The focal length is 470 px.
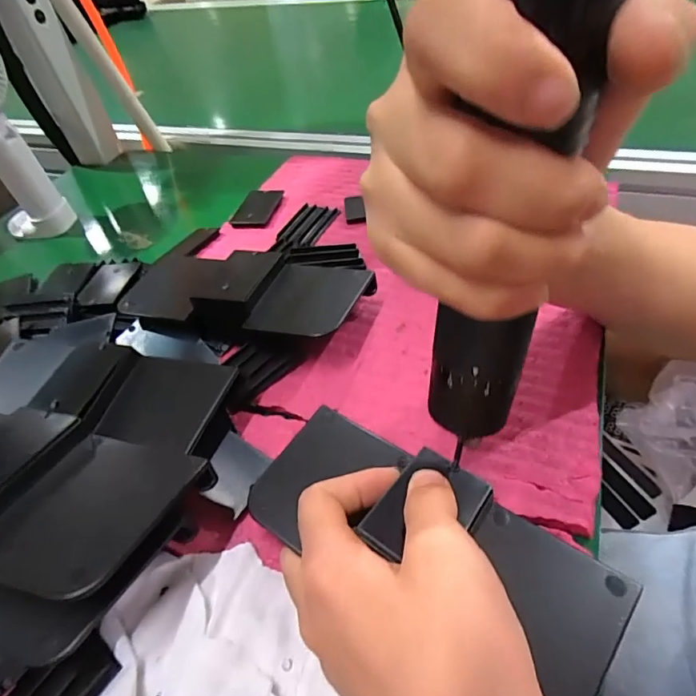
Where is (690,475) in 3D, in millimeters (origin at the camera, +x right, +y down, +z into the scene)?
(509, 189, 686)

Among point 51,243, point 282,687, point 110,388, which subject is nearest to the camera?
point 282,687

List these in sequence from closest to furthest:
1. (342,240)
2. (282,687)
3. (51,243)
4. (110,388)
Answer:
(282,687), (110,388), (342,240), (51,243)

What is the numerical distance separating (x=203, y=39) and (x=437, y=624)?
1353 mm

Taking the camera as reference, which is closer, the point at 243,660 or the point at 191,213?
the point at 243,660

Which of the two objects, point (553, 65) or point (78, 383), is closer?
point (553, 65)

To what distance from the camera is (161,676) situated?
200 mm

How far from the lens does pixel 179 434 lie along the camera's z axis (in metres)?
0.261

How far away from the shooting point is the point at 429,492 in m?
0.181

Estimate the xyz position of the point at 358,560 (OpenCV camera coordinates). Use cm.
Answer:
(0.4, 7.1, 16.0)

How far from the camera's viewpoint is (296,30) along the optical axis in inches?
43.53

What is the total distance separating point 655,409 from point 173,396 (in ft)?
2.355

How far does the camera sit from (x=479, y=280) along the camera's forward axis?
13.3 cm

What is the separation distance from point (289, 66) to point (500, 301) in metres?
1.304

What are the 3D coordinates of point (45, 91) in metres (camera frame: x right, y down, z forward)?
(-0.328, -0.278, 0.527)

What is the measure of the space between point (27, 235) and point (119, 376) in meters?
0.305

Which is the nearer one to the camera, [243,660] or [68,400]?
[243,660]

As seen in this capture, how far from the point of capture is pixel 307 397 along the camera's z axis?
0.960ft

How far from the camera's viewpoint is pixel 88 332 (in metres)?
0.335

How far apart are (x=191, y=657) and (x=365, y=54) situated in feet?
4.209

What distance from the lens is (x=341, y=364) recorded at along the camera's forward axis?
0.306m

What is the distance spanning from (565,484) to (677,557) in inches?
10.67

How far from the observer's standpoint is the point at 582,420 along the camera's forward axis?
0.255m
